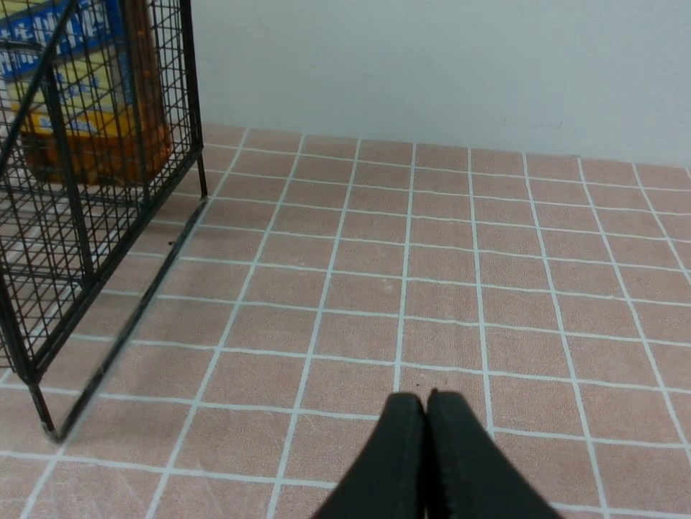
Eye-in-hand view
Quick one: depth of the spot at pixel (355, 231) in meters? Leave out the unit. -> 0.470
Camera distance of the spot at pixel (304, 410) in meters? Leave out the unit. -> 0.330
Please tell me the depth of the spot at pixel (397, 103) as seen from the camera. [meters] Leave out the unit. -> 0.570
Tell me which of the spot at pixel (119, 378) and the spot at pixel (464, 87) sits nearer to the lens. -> spot at pixel (119, 378)
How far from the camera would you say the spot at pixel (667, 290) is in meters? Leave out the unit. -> 0.416
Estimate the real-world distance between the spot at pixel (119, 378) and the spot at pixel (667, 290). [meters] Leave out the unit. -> 0.338
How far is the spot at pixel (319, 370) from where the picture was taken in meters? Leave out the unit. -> 0.354
